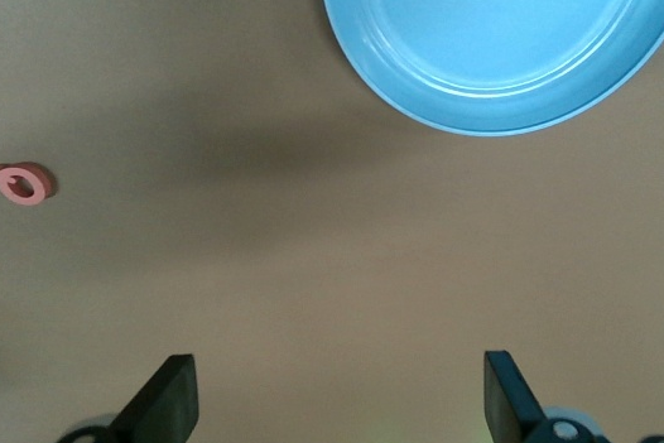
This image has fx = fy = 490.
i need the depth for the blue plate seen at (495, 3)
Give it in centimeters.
The camera is separated from the blue plate by 28.1 cm.
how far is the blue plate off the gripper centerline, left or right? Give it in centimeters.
To be in line with the blue plate, the fingertips should slide 8.2 cm to the right.
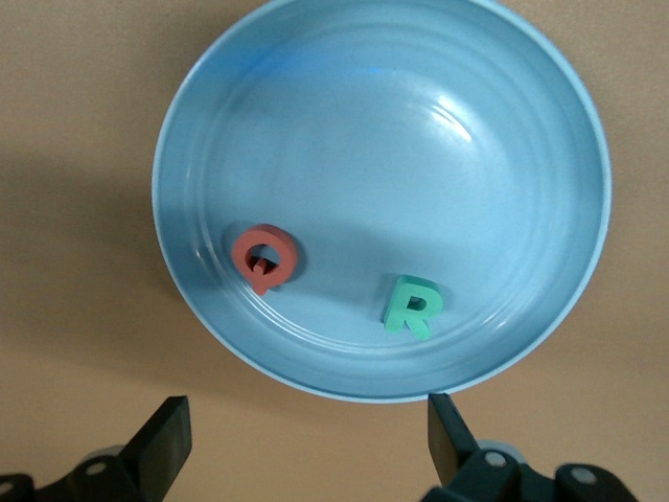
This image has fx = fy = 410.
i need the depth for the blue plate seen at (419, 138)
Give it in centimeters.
The camera is separated from the blue plate by 17.9 cm.
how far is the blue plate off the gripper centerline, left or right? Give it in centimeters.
To be in line with the blue plate, the fingertips should slide 4.8 cm to the right.
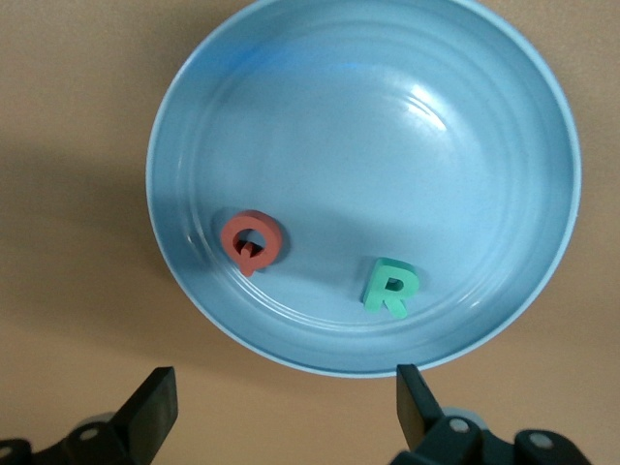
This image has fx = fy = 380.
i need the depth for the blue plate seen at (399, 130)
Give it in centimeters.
The camera is separated from the blue plate by 17.6 cm.
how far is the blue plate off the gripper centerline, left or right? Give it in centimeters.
To be in line with the blue plate, the fingertips should slide 5.2 cm to the right.
